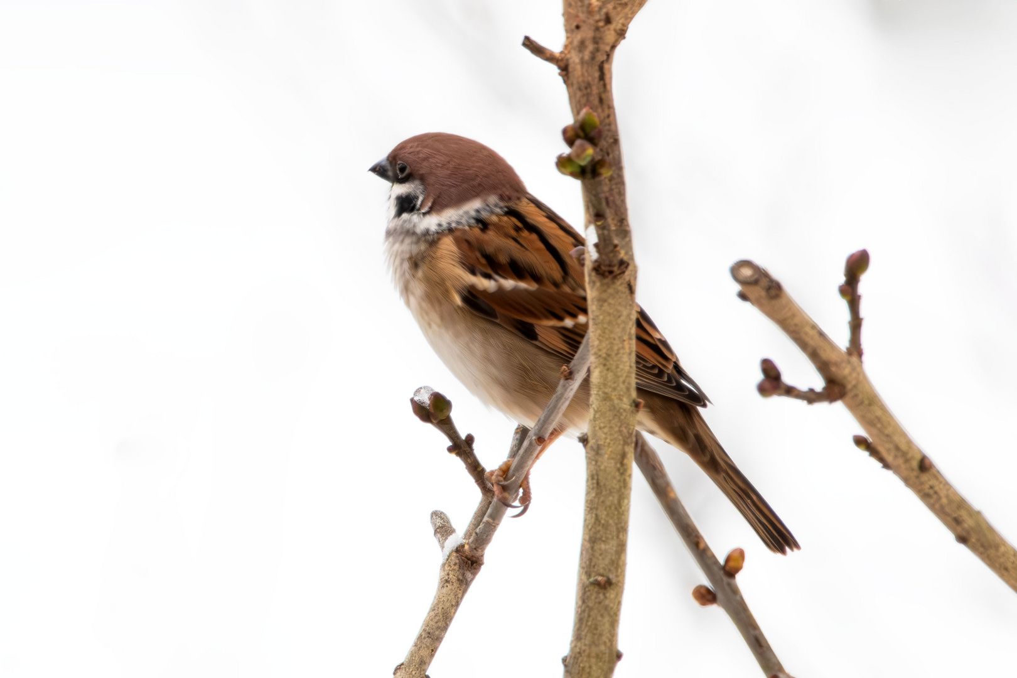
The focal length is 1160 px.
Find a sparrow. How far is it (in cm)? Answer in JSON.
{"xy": [528, 304], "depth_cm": 25.4}
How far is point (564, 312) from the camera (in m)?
0.253
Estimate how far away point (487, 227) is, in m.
0.265
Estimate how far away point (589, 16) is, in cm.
14.9
